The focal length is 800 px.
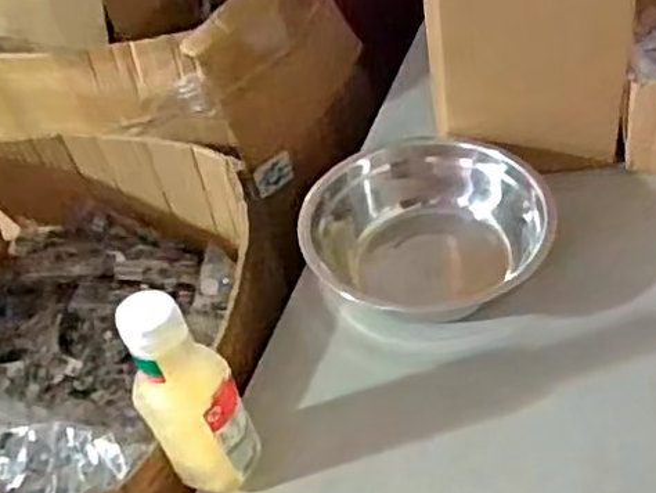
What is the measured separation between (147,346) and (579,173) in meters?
0.57

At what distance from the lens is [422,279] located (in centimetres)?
103.0

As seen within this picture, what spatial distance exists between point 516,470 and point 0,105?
757 millimetres

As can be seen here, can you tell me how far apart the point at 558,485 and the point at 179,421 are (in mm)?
306

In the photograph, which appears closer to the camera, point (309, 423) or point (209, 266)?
point (309, 423)

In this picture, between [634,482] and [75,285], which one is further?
[75,285]

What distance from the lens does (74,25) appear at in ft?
3.63

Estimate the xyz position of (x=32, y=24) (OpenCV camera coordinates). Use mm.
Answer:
(-357, -274, 1122)

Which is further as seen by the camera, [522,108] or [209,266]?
[209,266]

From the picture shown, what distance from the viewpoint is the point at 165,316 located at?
1.891ft

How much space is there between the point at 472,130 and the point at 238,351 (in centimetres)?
34.8

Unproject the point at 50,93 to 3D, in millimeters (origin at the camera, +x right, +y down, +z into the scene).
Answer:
(-306, -171, 1014)

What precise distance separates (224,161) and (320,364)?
286mm

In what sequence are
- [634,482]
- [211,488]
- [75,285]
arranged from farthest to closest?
[75,285], [211,488], [634,482]

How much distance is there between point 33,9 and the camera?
1.11 metres

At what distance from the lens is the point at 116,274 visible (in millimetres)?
1031

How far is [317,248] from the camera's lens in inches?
31.92

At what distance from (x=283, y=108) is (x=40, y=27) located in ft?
1.06

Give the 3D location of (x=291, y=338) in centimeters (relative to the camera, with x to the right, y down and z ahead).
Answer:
(-3.2, 9.2, 80.1)

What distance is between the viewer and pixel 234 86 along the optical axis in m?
1.01

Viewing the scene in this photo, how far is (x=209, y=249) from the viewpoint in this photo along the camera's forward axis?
105.0cm

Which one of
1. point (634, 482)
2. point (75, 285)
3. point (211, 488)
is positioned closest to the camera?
point (634, 482)

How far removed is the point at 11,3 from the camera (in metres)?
1.11
